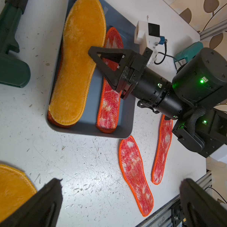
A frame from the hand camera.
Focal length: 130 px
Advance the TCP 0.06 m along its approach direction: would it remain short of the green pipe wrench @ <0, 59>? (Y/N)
Y
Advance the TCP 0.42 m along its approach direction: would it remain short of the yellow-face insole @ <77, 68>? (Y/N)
N
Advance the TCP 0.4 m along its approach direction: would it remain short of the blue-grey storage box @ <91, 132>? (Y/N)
N
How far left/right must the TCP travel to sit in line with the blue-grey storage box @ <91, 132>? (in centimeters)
left by 6.7 cm
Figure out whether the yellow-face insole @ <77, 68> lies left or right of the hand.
left
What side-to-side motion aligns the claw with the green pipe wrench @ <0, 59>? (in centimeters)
left by 17.5 cm
